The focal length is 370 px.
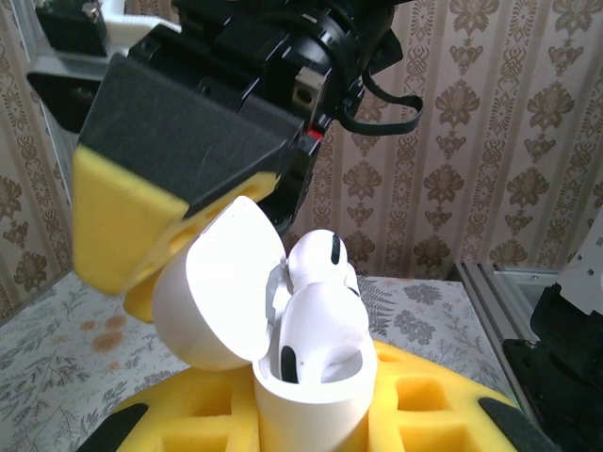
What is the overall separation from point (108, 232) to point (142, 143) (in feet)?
0.083

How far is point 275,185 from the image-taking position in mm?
125

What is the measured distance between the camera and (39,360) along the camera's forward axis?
476 mm

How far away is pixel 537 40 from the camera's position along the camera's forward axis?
1.748 feet

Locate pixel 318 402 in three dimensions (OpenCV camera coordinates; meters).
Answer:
(0.002, 0.026, 0.053)

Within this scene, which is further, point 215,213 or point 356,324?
point 215,213

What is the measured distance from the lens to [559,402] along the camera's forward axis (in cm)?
39.0

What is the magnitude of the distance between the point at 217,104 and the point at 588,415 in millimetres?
481

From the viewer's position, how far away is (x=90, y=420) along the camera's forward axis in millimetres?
399

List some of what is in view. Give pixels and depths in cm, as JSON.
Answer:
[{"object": "case", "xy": [311, 400], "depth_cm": 5.3}]

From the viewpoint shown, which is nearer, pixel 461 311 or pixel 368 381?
pixel 368 381

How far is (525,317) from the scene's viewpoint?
556 mm

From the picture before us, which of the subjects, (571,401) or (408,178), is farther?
(408,178)

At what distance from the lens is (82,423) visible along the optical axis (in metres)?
0.395

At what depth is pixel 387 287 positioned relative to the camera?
2.060 feet

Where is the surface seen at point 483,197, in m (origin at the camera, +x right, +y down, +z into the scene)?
(0.314, -0.051, 0.640)

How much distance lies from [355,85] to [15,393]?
0.518 metres

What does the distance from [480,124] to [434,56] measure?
0.134 meters
